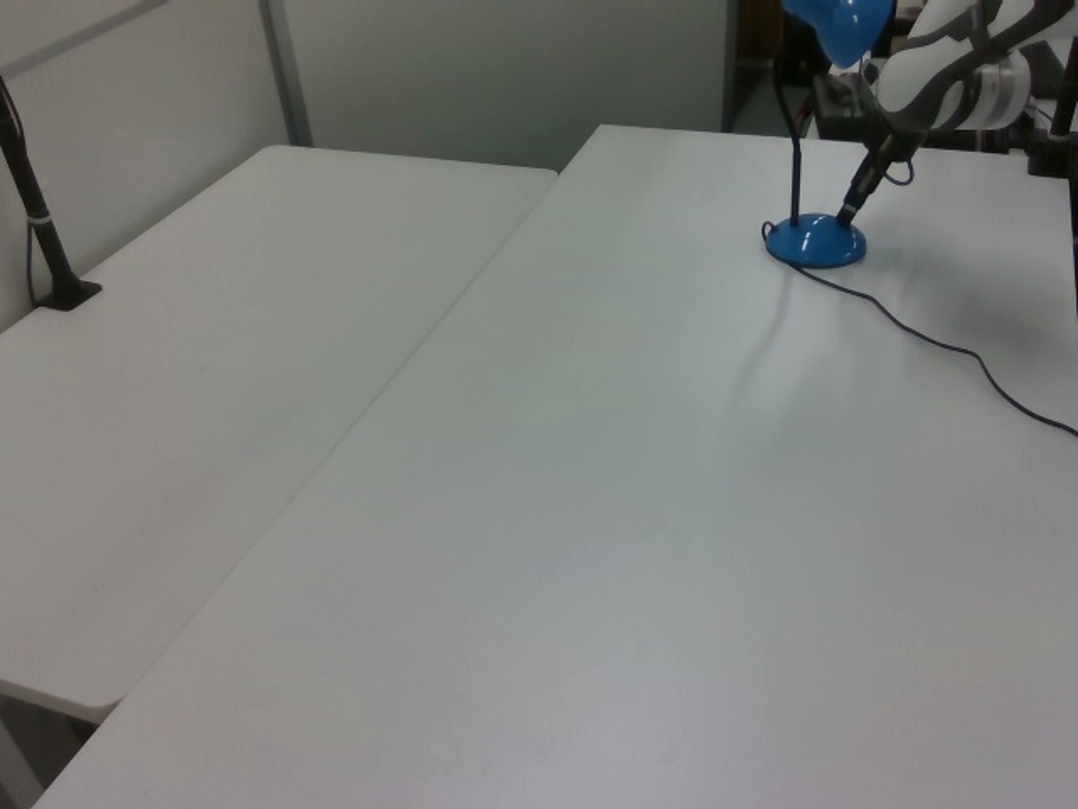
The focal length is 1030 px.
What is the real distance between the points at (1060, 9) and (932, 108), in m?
0.168
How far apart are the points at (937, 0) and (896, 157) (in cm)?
20.3
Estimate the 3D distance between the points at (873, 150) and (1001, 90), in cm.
20.6
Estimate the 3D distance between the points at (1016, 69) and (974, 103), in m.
0.066
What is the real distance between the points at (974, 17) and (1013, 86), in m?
0.131
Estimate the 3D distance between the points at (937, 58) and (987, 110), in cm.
10.5
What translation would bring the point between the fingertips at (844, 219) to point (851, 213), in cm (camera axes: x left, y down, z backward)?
-0.1, -0.4, 2.8
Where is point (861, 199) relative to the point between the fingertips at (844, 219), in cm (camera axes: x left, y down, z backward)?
0.5, -1.0, 9.4
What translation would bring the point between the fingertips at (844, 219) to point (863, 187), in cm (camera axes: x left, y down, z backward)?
0.7, -2.4, 10.5
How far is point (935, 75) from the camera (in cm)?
111.5
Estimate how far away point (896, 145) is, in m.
1.326
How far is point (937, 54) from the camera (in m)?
1.111
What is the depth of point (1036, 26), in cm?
101.5
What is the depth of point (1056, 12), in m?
0.998
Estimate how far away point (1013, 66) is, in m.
1.162
